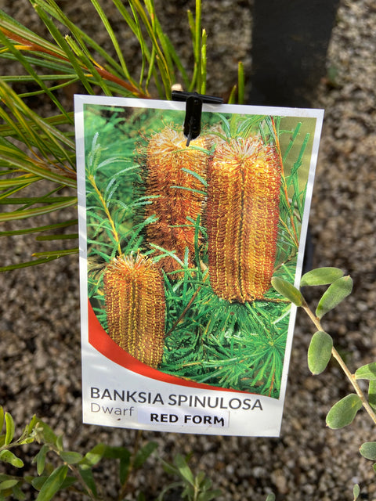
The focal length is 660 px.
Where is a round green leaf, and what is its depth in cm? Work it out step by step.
Position in the image: (319, 351)
Endpoints: (315, 373), (323, 331)
Size in the image = sqrt((323 - 315)**2 + (373 - 331)**2) = 43 px
True size ~ 1.6 cm
Distance from the camera = focal length * true size / size in the image = 660 * 1.6 / 43 = 24.6 cm
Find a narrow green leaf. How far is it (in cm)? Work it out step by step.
Position in the image: (334, 295)
Endpoints: (316, 315), (350, 277)
Size in the image = sqrt((350 - 316)**2 + (315 - 277)**2) = 51 px
True size ~ 1.9 cm
Distance from the camera = focal length * true size / size in the image = 660 * 1.9 / 51 = 24.6 cm
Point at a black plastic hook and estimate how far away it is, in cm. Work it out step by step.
Position in the image: (193, 111)
Endpoints: (188, 145), (196, 92)
Size in the image = sqrt((196 - 188)**2 + (145 - 92)**2) = 54 px
True size ~ 2.1 cm
Distance from the camera = focal length * true size / size in the image = 660 * 2.1 / 54 = 25.7 cm
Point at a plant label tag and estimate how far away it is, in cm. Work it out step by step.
Position in the image: (190, 262)
Endpoints: (181, 431), (204, 105)
Size in the image = sqrt((204 - 181)**2 + (431 - 105)**2) = 327 px
True size ~ 13.8 cm
Distance from the camera = focal length * true size / size in the image = 660 * 13.8 / 327 = 27.9 cm
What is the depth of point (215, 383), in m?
0.29
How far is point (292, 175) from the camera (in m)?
0.27
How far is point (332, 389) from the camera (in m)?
0.36
